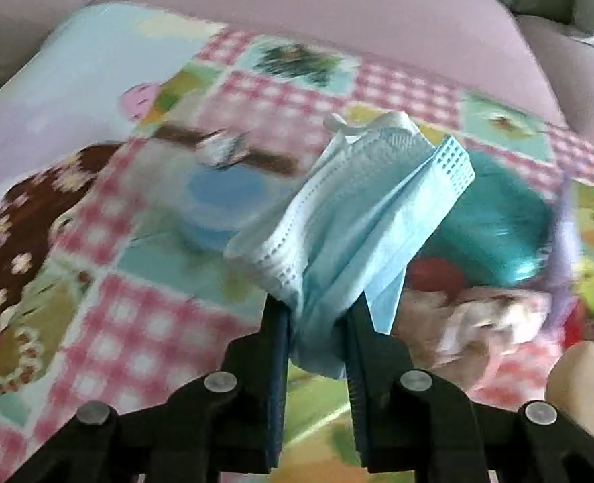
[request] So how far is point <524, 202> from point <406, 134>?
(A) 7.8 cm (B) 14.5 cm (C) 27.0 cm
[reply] B
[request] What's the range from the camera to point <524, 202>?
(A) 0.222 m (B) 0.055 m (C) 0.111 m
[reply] A
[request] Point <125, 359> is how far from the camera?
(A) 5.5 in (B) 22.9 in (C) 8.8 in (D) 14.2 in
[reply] C
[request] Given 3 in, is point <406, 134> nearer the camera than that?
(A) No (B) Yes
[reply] A
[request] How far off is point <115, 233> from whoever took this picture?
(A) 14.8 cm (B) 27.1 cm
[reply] B
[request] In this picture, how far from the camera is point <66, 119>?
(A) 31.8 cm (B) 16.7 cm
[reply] A
